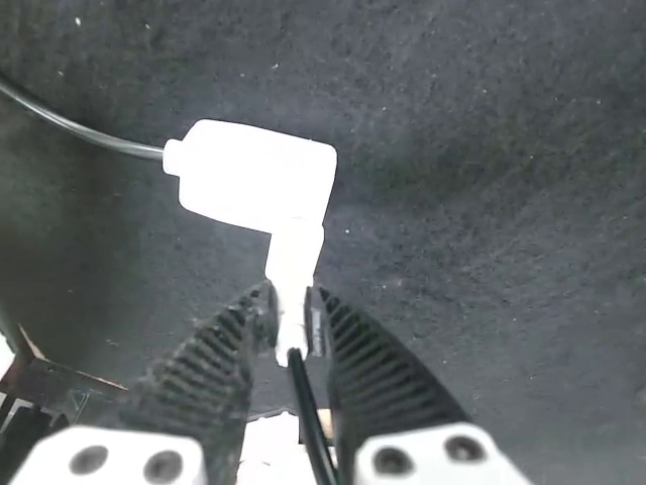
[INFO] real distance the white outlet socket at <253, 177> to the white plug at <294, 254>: 29 mm
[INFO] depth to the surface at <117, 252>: 191 mm
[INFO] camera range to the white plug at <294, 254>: 139 mm
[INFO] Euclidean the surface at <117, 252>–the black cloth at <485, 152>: 148 mm
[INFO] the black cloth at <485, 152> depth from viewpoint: 152 mm
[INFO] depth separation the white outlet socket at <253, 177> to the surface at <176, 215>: 30 mm
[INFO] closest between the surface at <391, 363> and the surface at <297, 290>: The surface at <391, 363>
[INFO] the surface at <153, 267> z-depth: 195 mm
